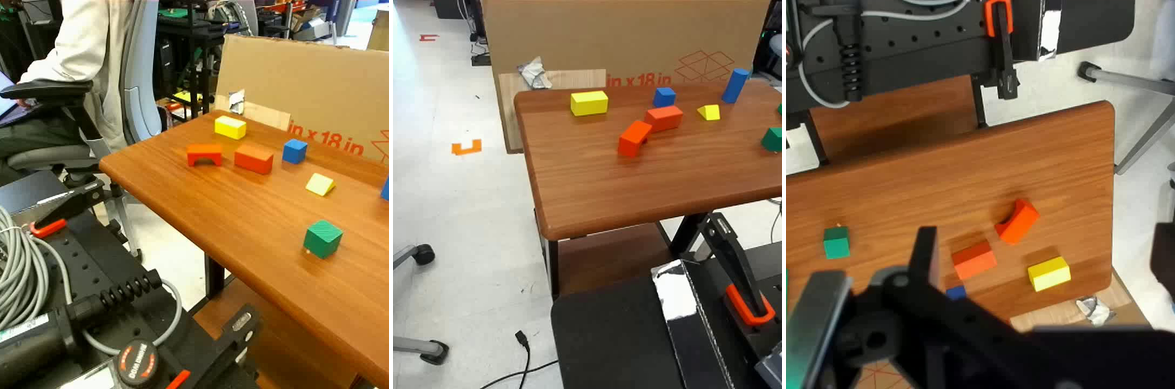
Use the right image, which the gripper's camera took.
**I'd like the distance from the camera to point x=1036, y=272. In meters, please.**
Point x=1036, y=272 has a depth from the camera of 0.641 meters.

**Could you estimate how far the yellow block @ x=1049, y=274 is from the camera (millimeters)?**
The yellow block @ x=1049, y=274 has a depth from the camera of 640 millimeters.

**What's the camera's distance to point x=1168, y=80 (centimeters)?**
The z-distance from the camera to point x=1168, y=80 is 140.0 centimeters.

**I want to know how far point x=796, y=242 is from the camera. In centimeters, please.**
The camera sees point x=796, y=242 at a depth of 53.7 centimeters.

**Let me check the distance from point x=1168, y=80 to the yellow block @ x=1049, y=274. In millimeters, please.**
Between point x=1168, y=80 and the yellow block @ x=1049, y=274, the distance is 1077 millimeters.

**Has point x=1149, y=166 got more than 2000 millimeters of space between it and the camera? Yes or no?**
no

